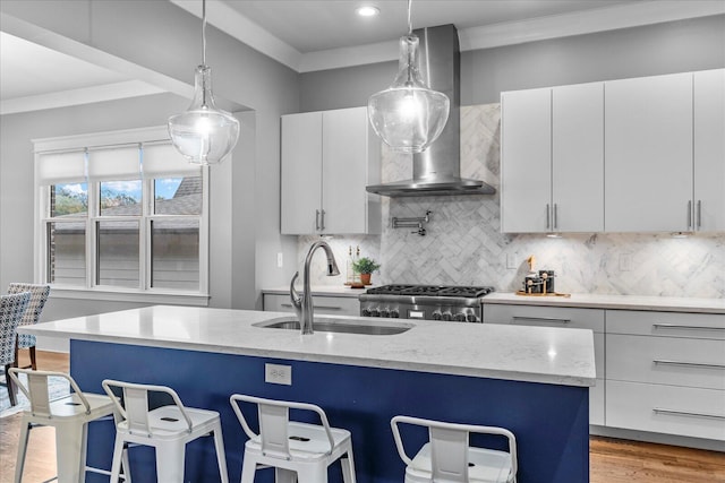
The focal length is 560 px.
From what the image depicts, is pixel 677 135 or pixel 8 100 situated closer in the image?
pixel 677 135

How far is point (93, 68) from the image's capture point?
17.3ft

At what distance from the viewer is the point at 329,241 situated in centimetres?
511

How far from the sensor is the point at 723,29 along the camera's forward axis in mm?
3822

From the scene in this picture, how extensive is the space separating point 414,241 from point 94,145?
3.67 metres

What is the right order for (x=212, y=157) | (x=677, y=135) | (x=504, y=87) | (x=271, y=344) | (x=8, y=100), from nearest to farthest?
1. (x=271, y=344)
2. (x=212, y=157)
3. (x=677, y=135)
4. (x=504, y=87)
5. (x=8, y=100)

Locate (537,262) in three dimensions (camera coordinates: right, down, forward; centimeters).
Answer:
(137, 17, 435)

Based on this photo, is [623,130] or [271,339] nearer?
[271,339]

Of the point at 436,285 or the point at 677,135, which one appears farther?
the point at 436,285

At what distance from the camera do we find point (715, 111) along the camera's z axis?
356 centimetres

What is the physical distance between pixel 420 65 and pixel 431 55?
0.34 feet

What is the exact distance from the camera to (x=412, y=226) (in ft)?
15.6

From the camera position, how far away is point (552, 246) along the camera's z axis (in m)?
4.31

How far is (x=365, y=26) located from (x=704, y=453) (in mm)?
3754

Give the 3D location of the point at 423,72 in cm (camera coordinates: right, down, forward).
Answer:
(48, -133, 438)

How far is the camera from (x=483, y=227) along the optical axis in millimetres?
4516

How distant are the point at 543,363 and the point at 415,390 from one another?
474 mm

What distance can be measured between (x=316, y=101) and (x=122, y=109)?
2.17 metres

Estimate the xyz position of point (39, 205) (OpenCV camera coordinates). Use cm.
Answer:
(-367, -41, 633)

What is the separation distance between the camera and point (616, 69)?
4.09m

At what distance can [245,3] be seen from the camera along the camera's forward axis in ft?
13.1

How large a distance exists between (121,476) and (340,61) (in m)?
3.70

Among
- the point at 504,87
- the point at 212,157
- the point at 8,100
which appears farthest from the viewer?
the point at 8,100
